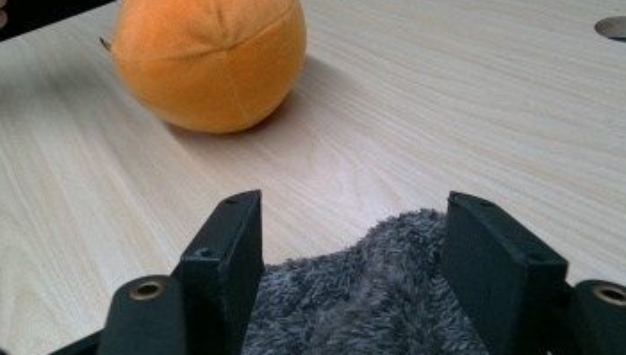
> distance from camera to the plush at <209, 52>? Reply in plain English.
The camera is 21.5 cm from the plush at <209, 52>.
> How far back from the lens is the point at <59, 339>? Reply in plain English.
About 17.9 cm from the camera.
> What's the range from the camera to the point at <200, 22>? Reply in plain English.
Close to 21.0 cm.
> depth of the point at <170, 106>
Reply in plain English.
23.5 cm or so.
> Find the depth of the point at <222, 15>. Reply in plain English.
It's 21.2 cm away.
